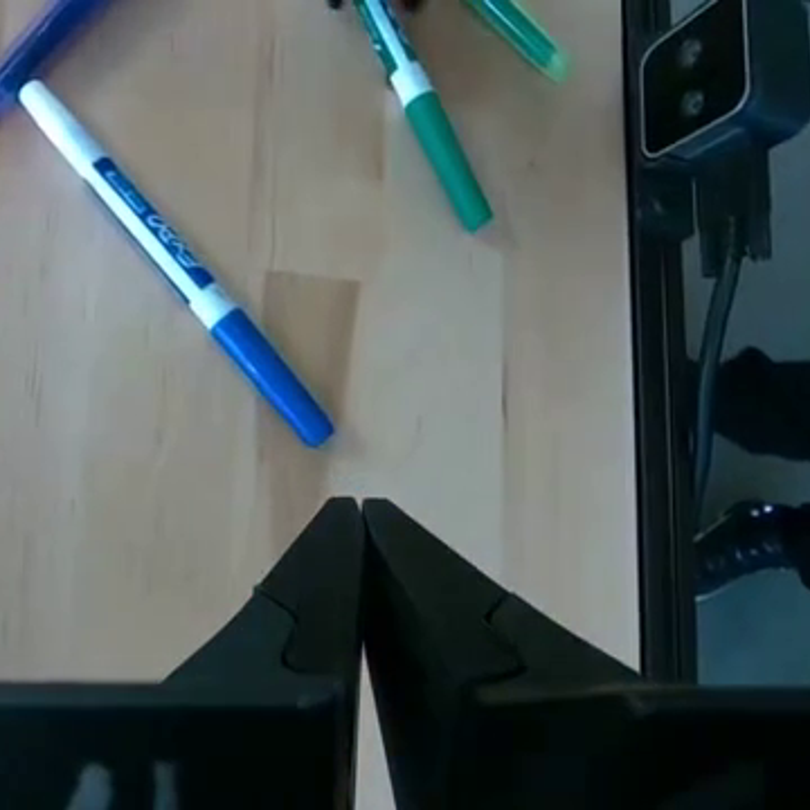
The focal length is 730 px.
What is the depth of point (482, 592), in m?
0.075
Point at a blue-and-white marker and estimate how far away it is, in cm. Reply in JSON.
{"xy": [223, 318], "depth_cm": 21.6}
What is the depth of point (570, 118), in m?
0.266
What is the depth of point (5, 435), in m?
0.207
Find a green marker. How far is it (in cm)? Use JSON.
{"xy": [415, 91], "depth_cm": 24.5}
